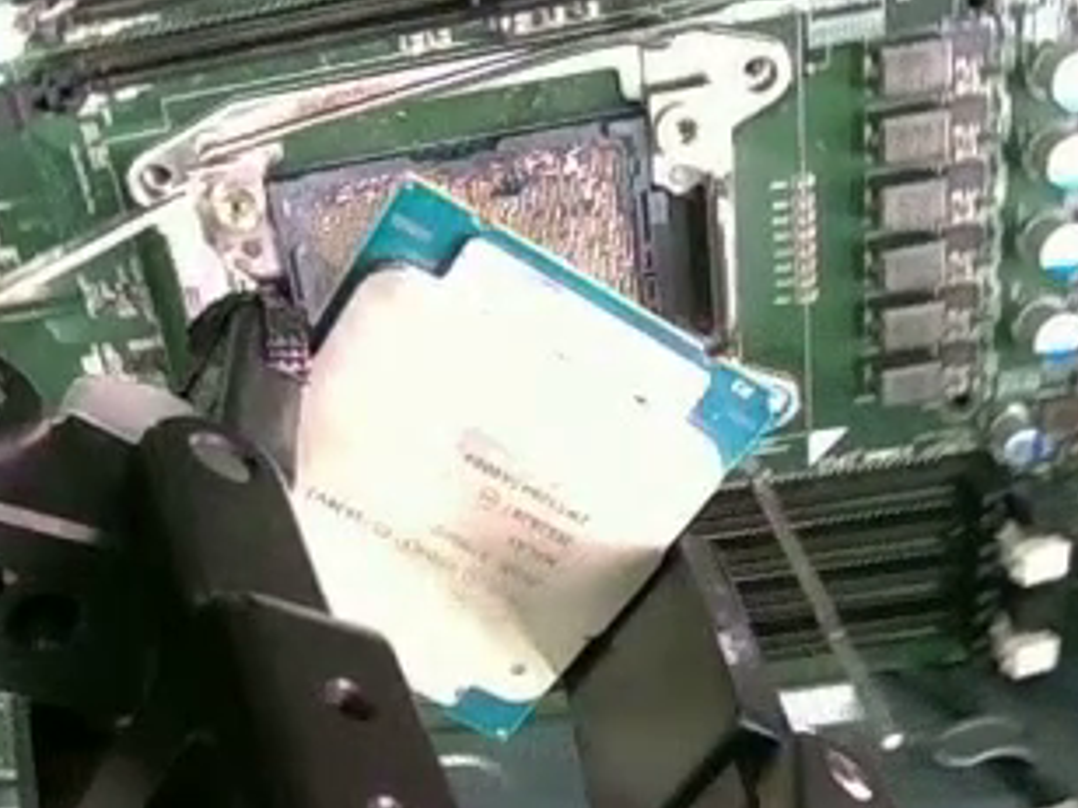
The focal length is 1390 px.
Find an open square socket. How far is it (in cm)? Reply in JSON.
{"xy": [491, 183], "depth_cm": 21.7}
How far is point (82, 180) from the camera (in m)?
0.222
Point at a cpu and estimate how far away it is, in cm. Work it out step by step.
Position in the image: (544, 438)
Edge pixels: (302, 373), (654, 569)
Size in the image = sqrt((654 - 302)**2 + (569 - 373)**2) = 403 px
Real size ~ 4.5 cm
Distance from the camera = focal length * real size / size in the image = 1390 * 4.5 / 403 = 15.5 cm
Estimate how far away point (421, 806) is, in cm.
8.4
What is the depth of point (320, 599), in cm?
10.2
